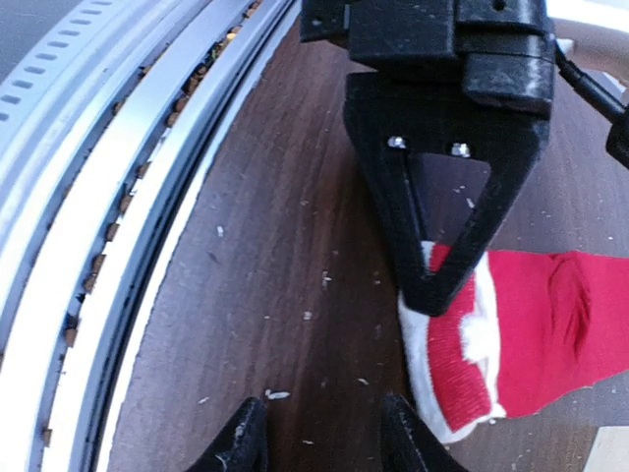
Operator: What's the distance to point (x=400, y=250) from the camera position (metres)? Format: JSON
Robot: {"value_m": 0.120}
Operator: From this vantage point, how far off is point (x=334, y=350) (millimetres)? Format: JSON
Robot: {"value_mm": 121}
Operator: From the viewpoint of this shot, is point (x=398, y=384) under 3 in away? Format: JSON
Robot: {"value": false}
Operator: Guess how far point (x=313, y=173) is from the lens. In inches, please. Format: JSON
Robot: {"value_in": 5.7}
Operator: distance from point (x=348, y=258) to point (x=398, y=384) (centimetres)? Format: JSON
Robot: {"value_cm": 5.6}
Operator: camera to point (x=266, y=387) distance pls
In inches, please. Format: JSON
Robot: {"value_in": 4.3}
